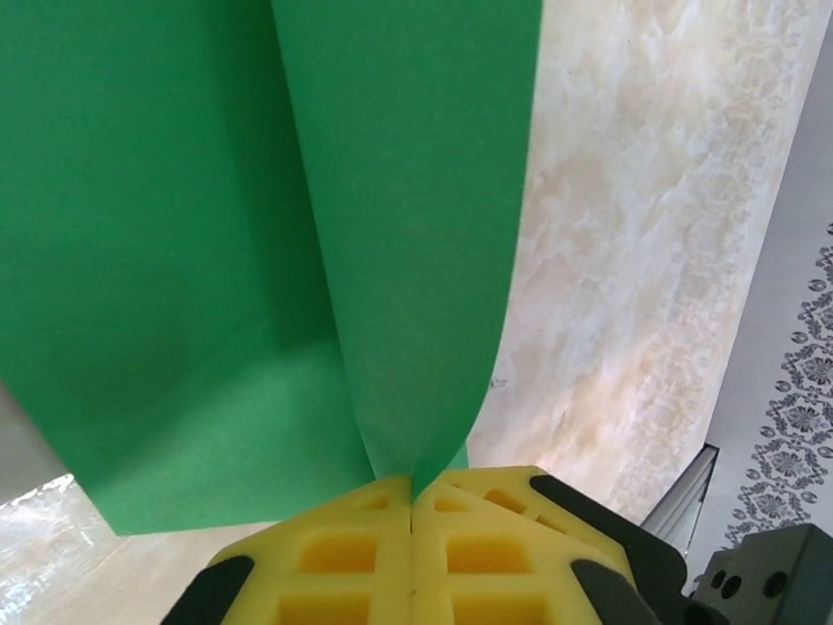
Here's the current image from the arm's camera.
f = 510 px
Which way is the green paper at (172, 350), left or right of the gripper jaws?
left
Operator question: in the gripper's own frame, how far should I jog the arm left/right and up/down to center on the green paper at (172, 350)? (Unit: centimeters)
4.5 left, 2.5 up
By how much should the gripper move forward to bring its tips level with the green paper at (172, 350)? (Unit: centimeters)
1.3
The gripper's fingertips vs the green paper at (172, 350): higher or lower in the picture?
lower
